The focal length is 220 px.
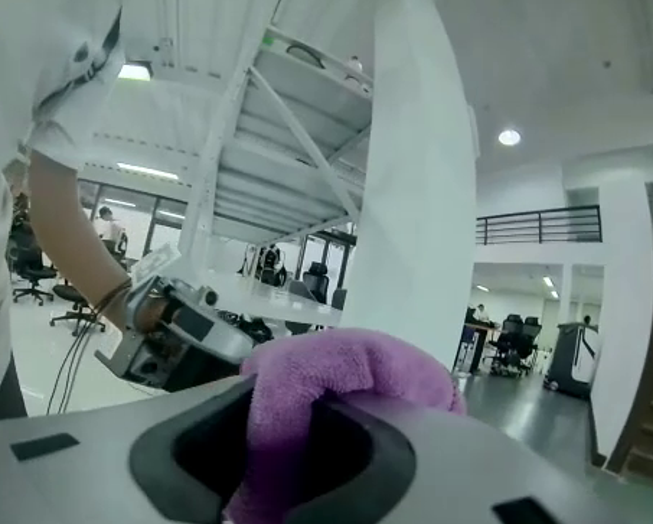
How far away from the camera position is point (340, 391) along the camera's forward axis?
0.09 metres

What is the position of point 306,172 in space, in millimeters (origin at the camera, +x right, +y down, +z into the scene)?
(-53, -265, 619)

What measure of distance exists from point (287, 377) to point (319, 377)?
14 millimetres

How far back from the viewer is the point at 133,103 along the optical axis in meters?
1.69

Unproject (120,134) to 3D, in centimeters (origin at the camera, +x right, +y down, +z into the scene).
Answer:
(-314.7, -212.1, 221.3)

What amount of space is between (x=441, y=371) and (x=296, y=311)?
0.49 m

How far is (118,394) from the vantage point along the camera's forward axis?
983 mm

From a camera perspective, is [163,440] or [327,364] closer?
[163,440]

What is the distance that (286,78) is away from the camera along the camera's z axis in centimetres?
68.3

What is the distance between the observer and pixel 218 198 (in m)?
0.97

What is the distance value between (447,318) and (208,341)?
0.53m

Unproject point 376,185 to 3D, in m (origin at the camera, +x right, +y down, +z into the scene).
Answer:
(0.139, -0.203, 0.576)

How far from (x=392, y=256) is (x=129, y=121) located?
3801 mm

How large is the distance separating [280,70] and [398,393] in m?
0.96

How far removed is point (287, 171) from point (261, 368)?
2.077 ft

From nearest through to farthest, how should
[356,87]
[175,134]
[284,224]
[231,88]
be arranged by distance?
[231,88]
[356,87]
[284,224]
[175,134]

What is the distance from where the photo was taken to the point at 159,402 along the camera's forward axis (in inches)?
2.21

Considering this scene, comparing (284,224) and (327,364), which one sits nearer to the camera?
(327,364)

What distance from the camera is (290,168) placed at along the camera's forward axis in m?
0.61

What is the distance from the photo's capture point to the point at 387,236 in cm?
51.6

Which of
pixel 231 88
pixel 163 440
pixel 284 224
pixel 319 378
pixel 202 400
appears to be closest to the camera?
pixel 163 440

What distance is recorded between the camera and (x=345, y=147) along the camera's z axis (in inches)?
41.77

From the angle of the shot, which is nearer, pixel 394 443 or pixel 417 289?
pixel 394 443
